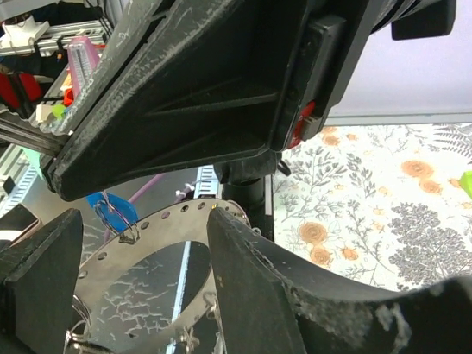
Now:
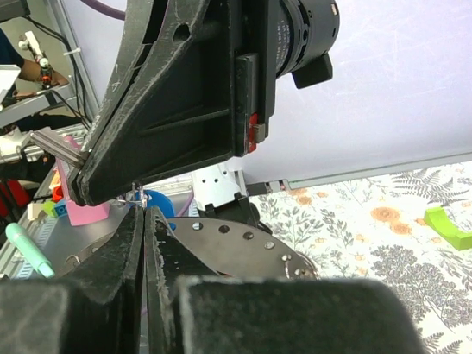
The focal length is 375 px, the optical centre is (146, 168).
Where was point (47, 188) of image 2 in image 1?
[58, 89]
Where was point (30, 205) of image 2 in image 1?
[39, 106]
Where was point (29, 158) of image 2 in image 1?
[43, 52]
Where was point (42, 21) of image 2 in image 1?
out of view
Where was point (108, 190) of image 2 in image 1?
moved
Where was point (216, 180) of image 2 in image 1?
hidden
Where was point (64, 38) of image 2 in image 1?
out of view
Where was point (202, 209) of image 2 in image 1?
hidden
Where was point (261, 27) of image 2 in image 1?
moved
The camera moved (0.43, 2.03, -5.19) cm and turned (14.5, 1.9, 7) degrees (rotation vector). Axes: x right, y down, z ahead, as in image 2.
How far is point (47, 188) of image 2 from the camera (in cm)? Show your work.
Match in image 1: (58, 89)
Lens distortion: small
Corrected for the turn = (58, 89) rotated by (-14.5, -1.9, -7) degrees = (43, 196)
Shift in y = 196 − 188 = 8 px, too small to triangulate
Depth ≈ 110.9 cm
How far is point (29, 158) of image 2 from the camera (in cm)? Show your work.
Match in image 1: (43, 52)
Lens distortion: small
Corrected for the turn = (43, 52) rotated by (-14.5, -1.9, -7) degrees = (27, 163)
Shift in y = 163 − 158 = 5 px, too small to triangulate
Depth ≈ 140.0 cm
